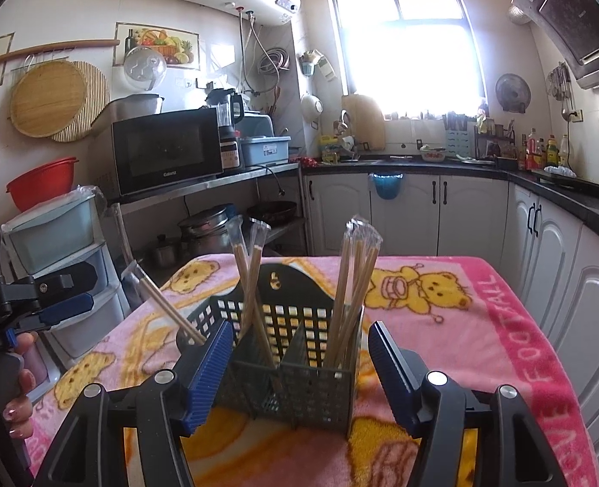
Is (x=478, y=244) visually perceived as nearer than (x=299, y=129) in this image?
Yes

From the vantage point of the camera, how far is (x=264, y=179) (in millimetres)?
1791

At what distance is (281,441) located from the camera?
8.42 inches

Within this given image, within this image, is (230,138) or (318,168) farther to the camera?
(318,168)

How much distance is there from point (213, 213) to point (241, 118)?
19.67 inches

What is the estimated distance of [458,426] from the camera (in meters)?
0.049

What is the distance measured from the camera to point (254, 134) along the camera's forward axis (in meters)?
1.593

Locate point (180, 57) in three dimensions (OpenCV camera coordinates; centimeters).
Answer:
(-68.1, -108.6, 111.5)

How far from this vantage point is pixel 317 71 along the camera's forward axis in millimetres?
1821

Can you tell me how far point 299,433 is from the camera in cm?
22.3

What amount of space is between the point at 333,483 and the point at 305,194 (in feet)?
5.202

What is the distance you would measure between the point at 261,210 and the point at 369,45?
1.669m

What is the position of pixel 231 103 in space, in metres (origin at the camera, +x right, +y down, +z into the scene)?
(-0.323, -0.677, 1.104)

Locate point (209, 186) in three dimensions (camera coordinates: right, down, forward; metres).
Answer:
(-0.359, -0.230, 0.991)

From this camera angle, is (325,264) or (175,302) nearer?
(175,302)

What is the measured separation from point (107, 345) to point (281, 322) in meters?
0.381

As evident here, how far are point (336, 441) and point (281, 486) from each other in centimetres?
7.4

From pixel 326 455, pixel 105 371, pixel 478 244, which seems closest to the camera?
pixel 326 455

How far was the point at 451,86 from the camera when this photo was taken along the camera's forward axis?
1.491 meters

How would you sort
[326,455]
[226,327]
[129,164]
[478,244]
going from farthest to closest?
[478,244] → [129,164] → [326,455] → [226,327]

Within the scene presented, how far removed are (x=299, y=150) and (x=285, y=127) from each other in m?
0.279

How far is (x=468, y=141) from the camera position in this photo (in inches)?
58.20

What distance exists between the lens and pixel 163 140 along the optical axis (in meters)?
0.756
